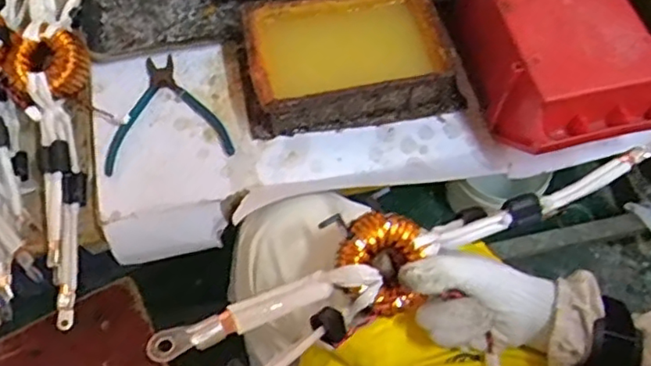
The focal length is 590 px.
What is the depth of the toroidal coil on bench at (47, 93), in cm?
59.6
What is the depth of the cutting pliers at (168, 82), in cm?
64.0
